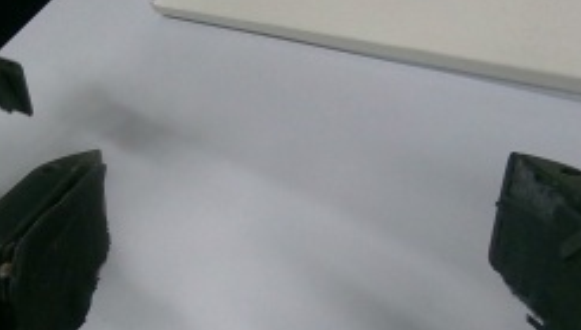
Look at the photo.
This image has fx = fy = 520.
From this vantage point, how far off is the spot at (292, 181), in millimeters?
About 241 mm.
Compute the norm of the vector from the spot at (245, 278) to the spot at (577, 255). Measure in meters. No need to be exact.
About 0.16 m.
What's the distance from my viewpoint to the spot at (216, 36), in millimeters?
About 342 mm.
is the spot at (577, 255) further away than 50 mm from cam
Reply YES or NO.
YES.
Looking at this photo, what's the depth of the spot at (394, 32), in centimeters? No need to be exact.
About 25 cm.
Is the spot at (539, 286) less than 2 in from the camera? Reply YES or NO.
NO.
